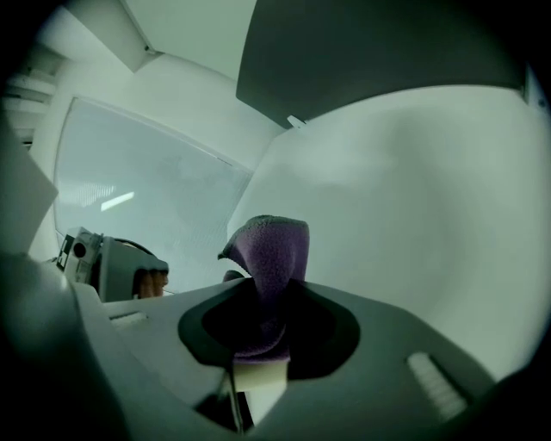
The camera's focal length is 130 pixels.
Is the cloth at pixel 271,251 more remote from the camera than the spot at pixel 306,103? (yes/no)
No
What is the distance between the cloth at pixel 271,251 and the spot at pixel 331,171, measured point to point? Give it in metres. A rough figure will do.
0.21 m
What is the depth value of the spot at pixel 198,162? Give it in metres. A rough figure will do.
0.68 m
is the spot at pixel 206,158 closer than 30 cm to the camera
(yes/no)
No
